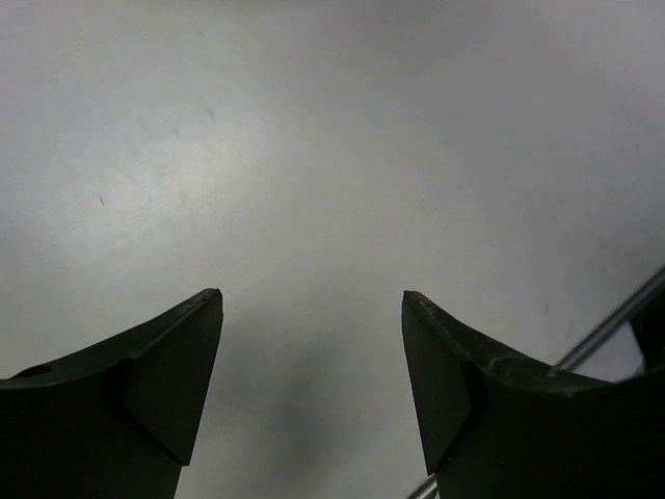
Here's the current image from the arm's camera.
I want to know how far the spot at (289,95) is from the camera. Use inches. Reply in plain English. I'd estimate 10.7 inches.
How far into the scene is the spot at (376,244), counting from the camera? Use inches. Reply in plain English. The spot at (376,244) sits about 11.3 inches away.
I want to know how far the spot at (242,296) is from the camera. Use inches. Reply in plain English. 10.3 inches, roughly.
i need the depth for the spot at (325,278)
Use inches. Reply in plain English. Its depth is about 10.9 inches.
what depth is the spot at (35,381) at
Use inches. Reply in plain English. Roughly 2.6 inches from the viewpoint.
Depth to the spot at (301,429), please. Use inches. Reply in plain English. 10.6 inches.
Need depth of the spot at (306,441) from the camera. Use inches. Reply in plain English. Approximately 10.7 inches.
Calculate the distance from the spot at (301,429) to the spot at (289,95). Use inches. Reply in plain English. Around 8.8 inches, point to point.
